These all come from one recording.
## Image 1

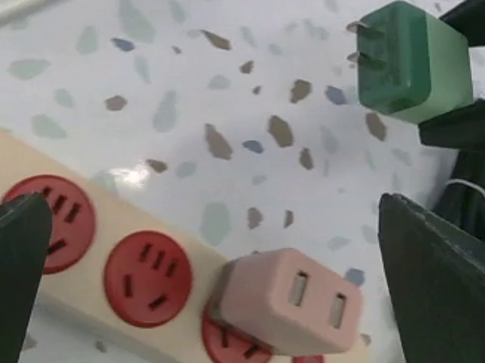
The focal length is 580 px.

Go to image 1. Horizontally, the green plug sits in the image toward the right.
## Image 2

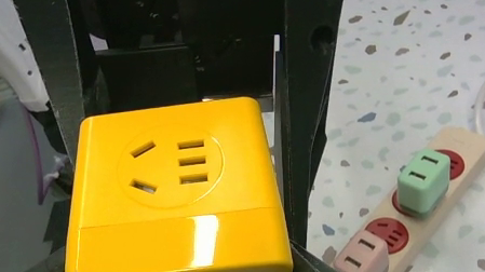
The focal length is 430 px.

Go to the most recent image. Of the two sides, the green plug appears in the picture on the right.
